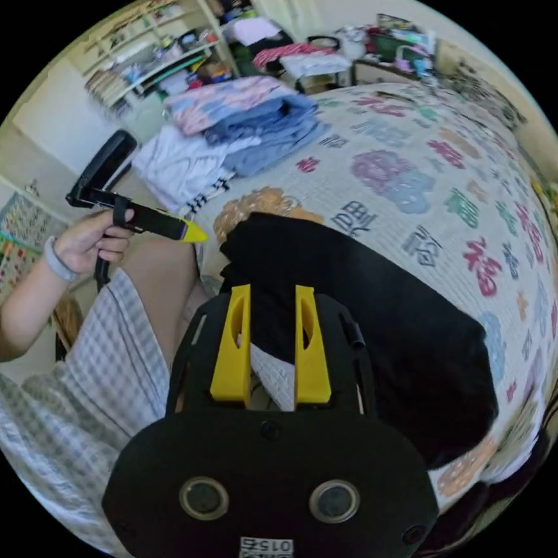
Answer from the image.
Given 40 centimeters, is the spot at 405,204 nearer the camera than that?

yes

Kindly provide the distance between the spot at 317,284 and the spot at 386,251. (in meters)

I'd say 0.115 meters.

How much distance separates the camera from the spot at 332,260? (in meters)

It's 0.203 meters away.

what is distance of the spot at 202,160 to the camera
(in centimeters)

Approximately 26.8 centimeters.

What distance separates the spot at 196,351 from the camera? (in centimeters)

The spot at 196,351 sits about 7.1 centimeters away.

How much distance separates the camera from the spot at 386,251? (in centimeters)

Roughly 21.9 centimeters from the viewpoint.

